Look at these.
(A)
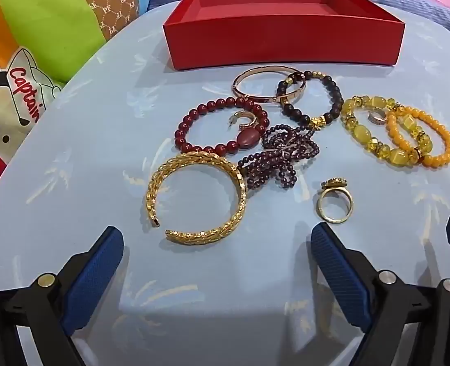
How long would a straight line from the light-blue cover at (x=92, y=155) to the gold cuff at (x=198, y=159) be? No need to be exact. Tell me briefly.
That's roughly 0.09 m.
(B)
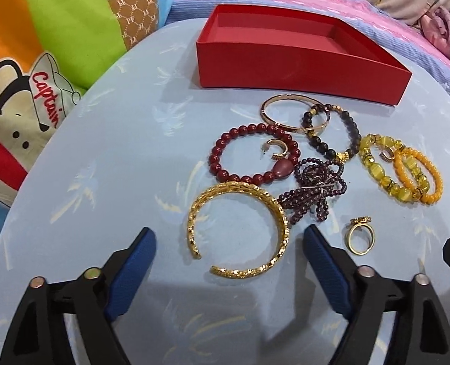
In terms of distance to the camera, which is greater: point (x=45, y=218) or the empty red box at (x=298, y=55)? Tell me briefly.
The empty red box at (x=298, y=55), by depth.
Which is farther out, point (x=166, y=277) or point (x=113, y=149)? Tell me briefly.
The farther one is point (x=113, y=149).
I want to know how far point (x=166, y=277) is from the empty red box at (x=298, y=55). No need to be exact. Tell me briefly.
Just about 0.20 m.
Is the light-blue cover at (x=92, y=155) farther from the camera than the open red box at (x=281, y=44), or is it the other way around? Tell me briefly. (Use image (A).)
It's the open red box.
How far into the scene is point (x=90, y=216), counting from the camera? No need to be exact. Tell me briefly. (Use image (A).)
I'd estimate 0.14 m.
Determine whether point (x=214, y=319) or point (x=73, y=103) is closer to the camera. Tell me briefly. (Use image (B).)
Closer: point (x=214, y=319)
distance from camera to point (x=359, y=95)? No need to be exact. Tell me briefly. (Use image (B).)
Roughly 0.19 m.
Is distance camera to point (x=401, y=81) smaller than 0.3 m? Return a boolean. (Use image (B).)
true
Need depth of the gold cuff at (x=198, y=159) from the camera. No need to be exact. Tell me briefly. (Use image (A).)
Somewhere near 0.16 m.
